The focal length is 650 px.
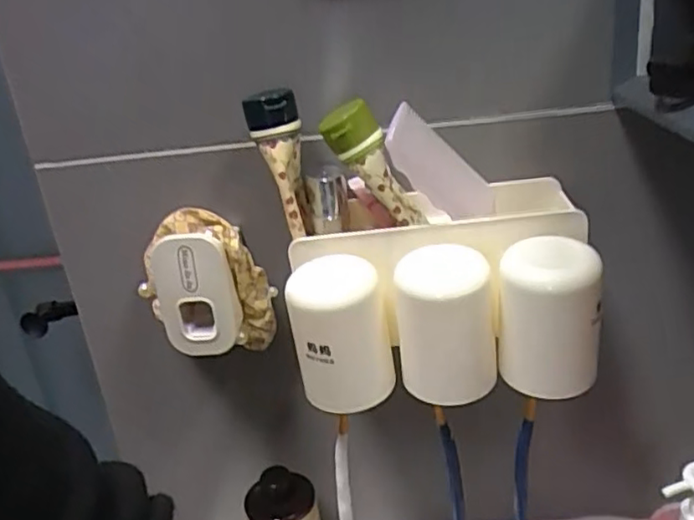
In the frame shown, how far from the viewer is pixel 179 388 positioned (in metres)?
0.614

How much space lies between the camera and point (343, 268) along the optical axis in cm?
43.6

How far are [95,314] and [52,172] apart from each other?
0.135m

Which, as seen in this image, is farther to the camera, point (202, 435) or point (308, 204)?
point (202, 435)

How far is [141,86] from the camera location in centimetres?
50.2

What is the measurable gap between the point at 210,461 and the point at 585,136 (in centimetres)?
44.7

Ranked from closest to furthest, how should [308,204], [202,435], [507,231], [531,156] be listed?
[507,231], [308,204], [531,156], [202,435]

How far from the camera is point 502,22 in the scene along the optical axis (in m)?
0.440

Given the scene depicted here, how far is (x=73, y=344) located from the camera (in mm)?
772

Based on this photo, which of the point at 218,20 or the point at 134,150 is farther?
the point at 218,20

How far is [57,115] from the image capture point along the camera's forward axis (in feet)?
1.688

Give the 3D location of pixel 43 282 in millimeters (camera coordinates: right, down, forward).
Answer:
(-357, 26, 765)

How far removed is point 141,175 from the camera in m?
0.526

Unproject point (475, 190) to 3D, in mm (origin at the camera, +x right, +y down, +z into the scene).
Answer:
(93, -51, 469)

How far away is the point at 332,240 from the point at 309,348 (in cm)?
8.0

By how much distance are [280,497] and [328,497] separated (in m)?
0.080

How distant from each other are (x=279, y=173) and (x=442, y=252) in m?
0.124

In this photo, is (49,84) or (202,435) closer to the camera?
(49,84)

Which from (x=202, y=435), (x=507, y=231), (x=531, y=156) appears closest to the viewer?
(x=507, y=231)

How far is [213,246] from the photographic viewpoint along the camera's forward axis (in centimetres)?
47.8

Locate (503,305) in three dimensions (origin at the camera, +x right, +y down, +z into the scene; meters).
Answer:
(0.095, 0.028, 0.393)

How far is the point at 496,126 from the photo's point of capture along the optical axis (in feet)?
1.639

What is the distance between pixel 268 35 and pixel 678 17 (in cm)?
29.7
